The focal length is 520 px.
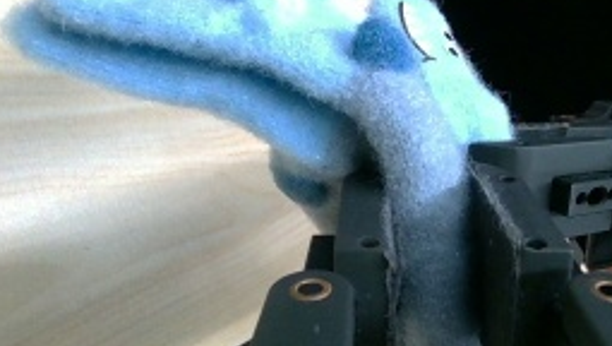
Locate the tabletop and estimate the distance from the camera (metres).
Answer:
[56,236], 0.185 metres

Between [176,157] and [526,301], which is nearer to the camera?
[526,301]

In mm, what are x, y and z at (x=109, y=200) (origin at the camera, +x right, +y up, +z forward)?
(-70, -10, 202)

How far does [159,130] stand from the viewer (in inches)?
9.10

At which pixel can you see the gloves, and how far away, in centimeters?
(356, 104), 8.3 centimeters

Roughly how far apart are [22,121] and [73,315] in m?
0.071

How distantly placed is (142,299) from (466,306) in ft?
0.460

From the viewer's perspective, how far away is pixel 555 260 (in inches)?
2.48

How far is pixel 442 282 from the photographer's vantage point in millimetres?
80

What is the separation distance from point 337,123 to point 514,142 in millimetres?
40

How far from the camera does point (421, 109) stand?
83 mm

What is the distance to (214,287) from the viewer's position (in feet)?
0.694

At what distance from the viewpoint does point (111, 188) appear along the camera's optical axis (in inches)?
8.08

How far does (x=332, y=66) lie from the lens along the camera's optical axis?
0.267 feet

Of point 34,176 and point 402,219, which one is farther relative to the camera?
point 34,176

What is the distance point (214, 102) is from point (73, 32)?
24mm

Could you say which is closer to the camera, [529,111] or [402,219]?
[402,219]

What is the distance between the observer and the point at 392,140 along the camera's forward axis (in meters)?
0.083

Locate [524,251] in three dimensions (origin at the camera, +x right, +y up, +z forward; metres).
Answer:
(0.028, -0.010, 0.064)
